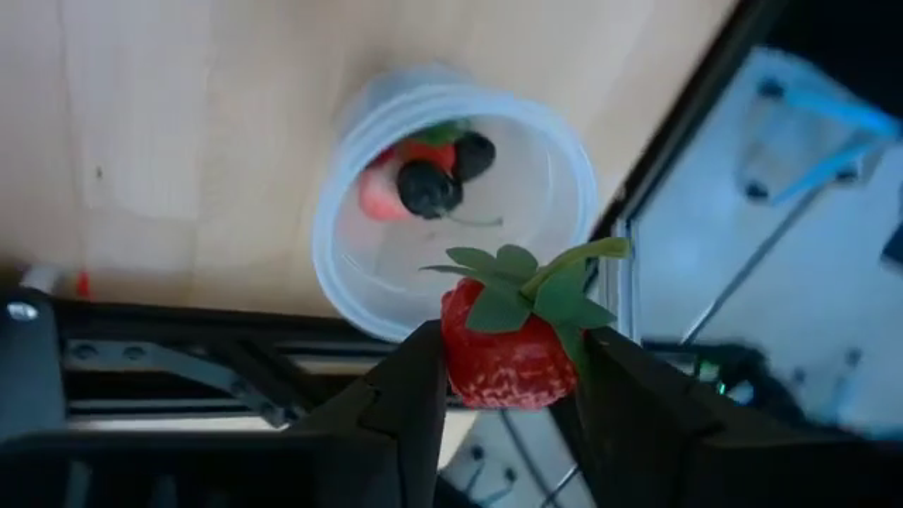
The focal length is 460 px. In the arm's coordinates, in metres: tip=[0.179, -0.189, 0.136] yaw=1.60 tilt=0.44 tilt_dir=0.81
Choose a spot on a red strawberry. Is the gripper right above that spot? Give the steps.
Red strawberry: at (504, 359)
Where the gripper would land: (497, 338)
Offset right in the picture ≈ -0.006 m
Offset up in the picture ≈ 0.012 m (measured in the arm's xy plane; from this camera angle, the point appears below the landing spot)
Picture right, in the arm's axes = (cos(yaw), sin(yaw)) = (cos(1.60), sin(1.60)) = (-0.029, 1.000)
Picture up, in the arm's axes = (-sin(yaw), cos(yaw)) = (-1.000, -0.029)
Move = offset right × picture right + offset up × picture up = -0.006 × (-0.029, 1.000) + 0.012 × (-1.000, -0.029) = (-0.012, -0.006) m
Target = tip + move = (0.179, -0.189) + (-0.012, -0.006) = (0.167, -0.195) m
Length of the move = √((-0.012)² + (-0.006)²) = 0.013 m
Lined up (within 0.02 m)? 0.013 < 0.02, so yes
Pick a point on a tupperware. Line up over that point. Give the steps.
Tupperware: at (525, 198)
Where the gripper would land: (497, 338)
Offset right in the picture ≈ 0.083 m
Offset up in the picture ≈ -0.059 m (measured in the arm's xy plane; from this camera angle, the point appears above the landing spot)
Picture right, in the arm's axes = (cos(yaw), sin(yaw)) = (cos(1.60), sin(1.60)) = (-0.029, 1.000)
Picture up, in the arm's axes = (-sin(yaw), cos(yaw)) = (-1.000, -0.029)
Move = offset right × picture right + offset up × picture up = 0.083 × (-0.029, 1.000) + (-0.059) × (-1.000, -0.029) = (0.057, 0.085) m
Target = tip + move = (0.179, -0.189) + (0.057, 0.085) = (0.236, -0.104) m
Length of the move = √(0.057² + 0.085²) = 0.102 m
Lined up already (within 0.02 m)? 0.102 ≥ 0.02, so no
